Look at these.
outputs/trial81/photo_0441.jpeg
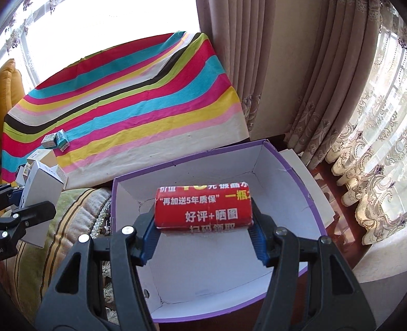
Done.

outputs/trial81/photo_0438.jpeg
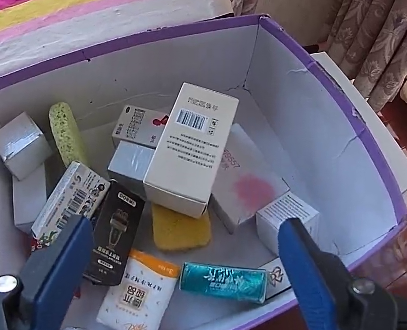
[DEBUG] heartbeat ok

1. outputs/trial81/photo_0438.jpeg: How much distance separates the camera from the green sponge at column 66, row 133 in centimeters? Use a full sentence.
From where the picture was taken, the green sponge at column 66, row 133 is about 25.7 cm away.
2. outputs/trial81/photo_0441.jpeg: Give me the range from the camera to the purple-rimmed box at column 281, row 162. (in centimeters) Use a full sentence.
Measured from the camera, the purple-rimmed box at column 281, row 162 is 26.9 cm away.
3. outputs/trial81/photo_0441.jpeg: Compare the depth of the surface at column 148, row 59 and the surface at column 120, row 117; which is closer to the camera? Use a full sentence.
Of the surface at column 148, row 59 and the surface at column 120, row 117, nearest the camera position is the surface at column 120, row 117.
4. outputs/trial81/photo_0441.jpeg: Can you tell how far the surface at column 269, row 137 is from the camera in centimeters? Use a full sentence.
Along the camera's viewing axis, the surface at column 269, row 137 is 101.9 cm out.
